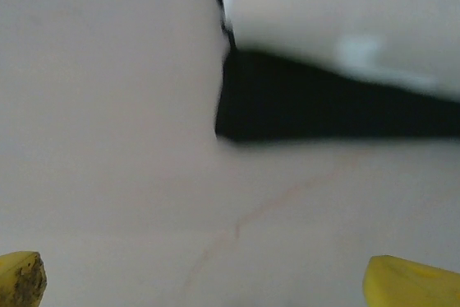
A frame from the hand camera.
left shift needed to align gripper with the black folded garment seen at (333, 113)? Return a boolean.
false
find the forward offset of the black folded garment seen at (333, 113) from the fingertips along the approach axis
0.104 meters more.
